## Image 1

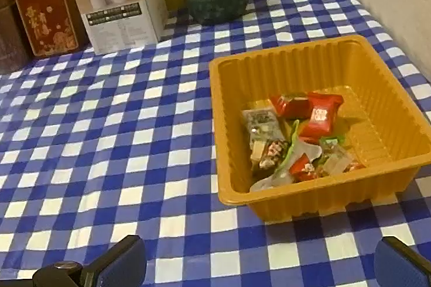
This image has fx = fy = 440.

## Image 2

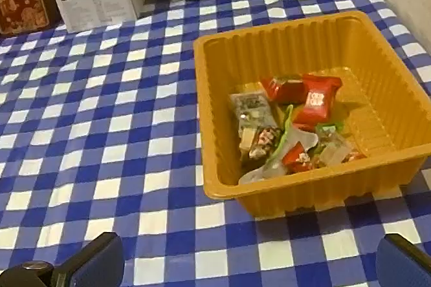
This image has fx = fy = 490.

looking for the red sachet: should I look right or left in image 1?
right
